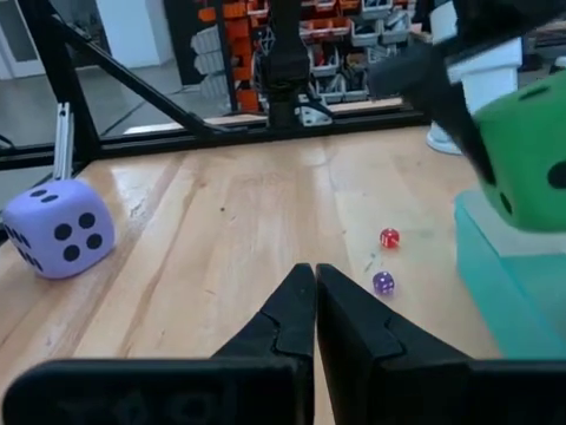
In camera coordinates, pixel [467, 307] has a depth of 12.1 inches.
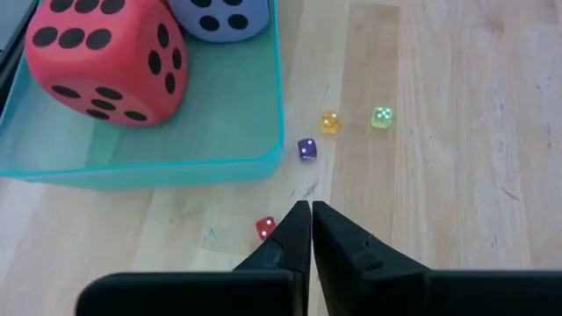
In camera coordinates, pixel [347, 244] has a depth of 2.8 inches.
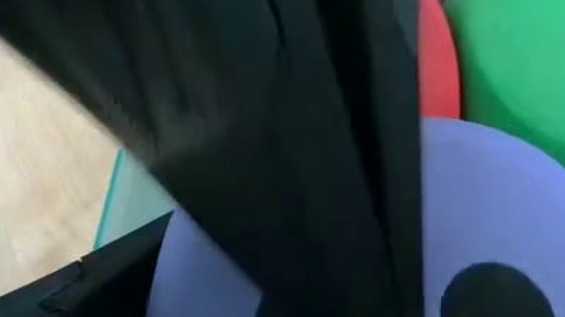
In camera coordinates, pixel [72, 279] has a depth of 2.9 inches.
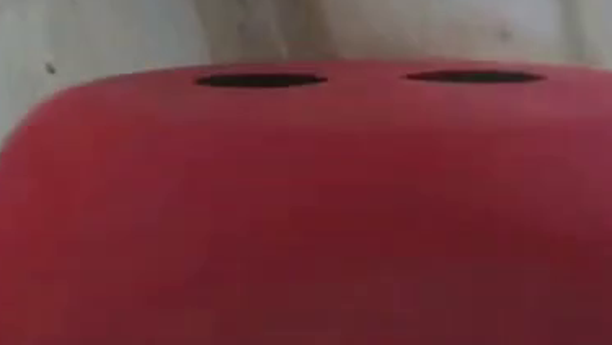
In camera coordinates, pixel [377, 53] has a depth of 4.3 inches.
